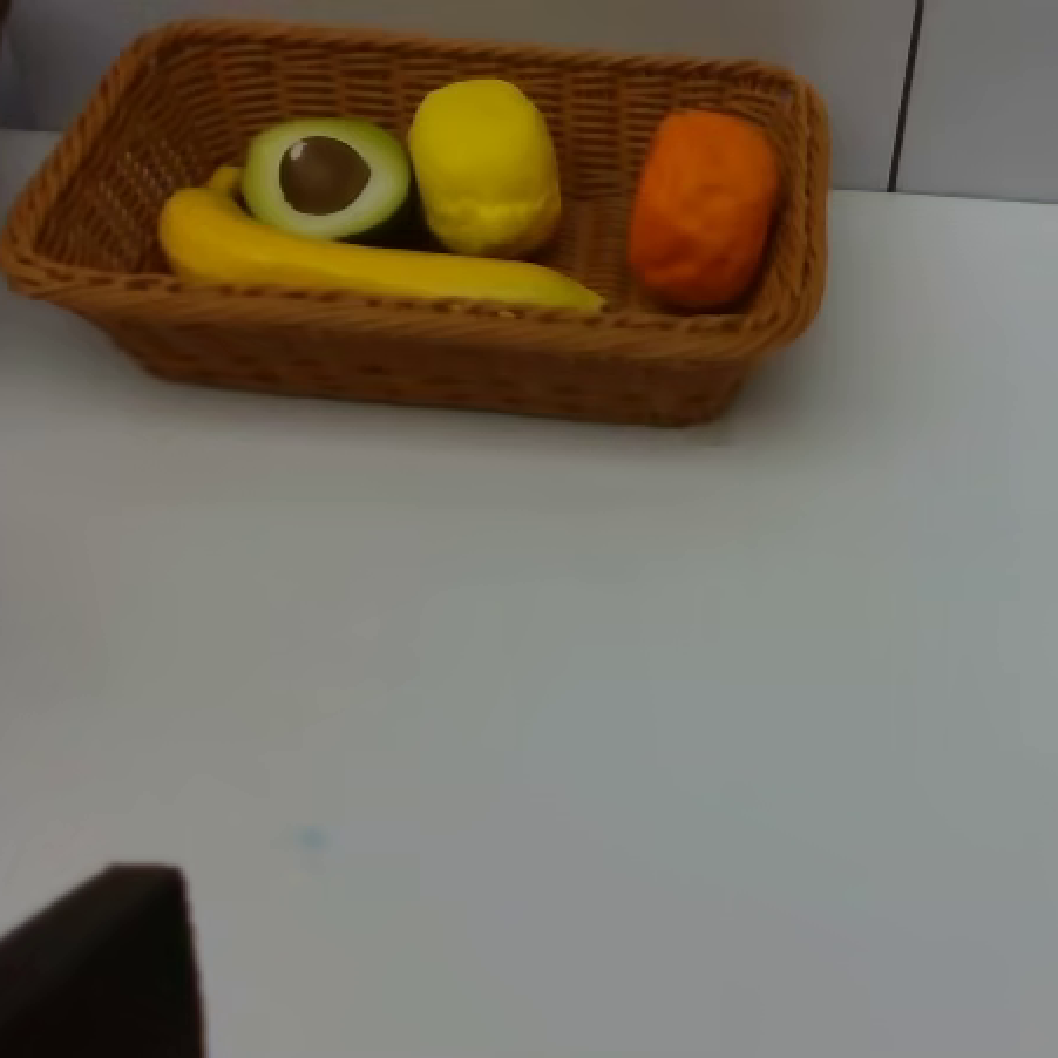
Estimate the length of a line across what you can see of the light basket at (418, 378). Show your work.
True span ≈ 29.5 cm
Opposite edges: (25, 189), (827, 254)
Apparent span = √((827 - 25)² + (254 - 189)²) = 805 px
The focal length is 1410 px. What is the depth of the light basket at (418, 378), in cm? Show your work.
Distance = focal length × true span / apparent span = 1410 × 29.5 / 805 = 51.7 cm
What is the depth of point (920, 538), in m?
0.524
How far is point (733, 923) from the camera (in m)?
0.412
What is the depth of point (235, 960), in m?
0.399
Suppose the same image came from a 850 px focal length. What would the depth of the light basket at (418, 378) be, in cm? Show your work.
Distance = focal length × true span / apparent span = 850 × 29.5 / 805 = 31.1 cm
